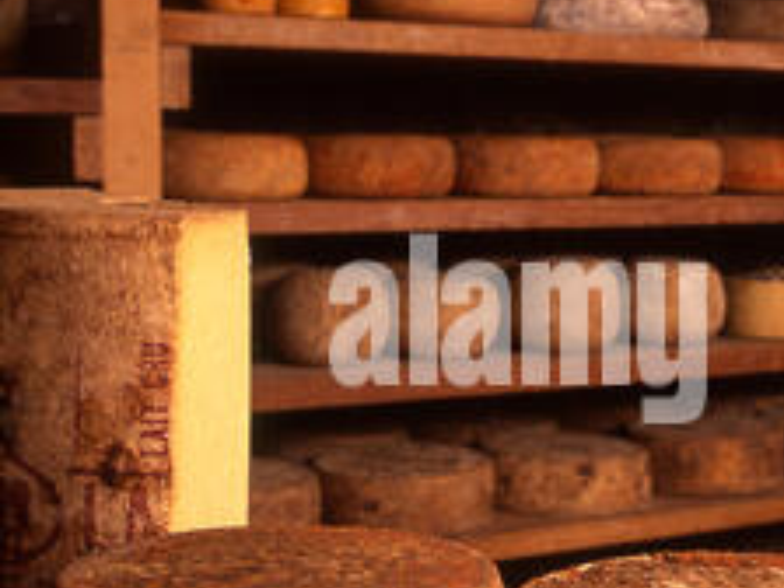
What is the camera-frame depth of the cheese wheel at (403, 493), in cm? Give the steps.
Edge pixels: (312, 465), (495, 486)
Actual size parallel to the image plane: about 36.0 cm
Size in pixels = sqrt((495 - 312)^2 + (486 - 465)^2) = 184 px
Focal length: about 1520 px
Distance from the camera = focal length * actual size / size in pixels = 1520 * 36.0 / 184 = 297.4 cm
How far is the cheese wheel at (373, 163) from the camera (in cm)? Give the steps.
Edge pixels: (308, 166), (456, 166)
Actual size parallel to the image plane: about 28.7 cm
Size in pixels = 456 - 308 = 148 px
Distance from the camera = focal length * actual size / size in pixels = 1520 * 28.7 / 148 = 294.8 cm
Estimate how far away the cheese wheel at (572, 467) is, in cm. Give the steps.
Edge pixels: (496, 472), (651, 473)
Actual size parallel to the image plane: about 32.6 cm
Size in pixels = sqrt((651 - 496)^2 + (473 - 472)^2) = 155 px
Distance from the camera = focal length * actual size / size in pixels = 1520 * 32.6 / 155 = 319.7 cm
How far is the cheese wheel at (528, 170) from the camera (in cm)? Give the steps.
Edge pixels: (457, 166), (600, 166)
Actual size parallel to the image plane: about 29.2 cm
Size in pixels = 600 - 457 = 143 px
Distance from the camera = focal length * actual size / size in pixels = 1520 * 29.2 / 143 = 310.4 cm
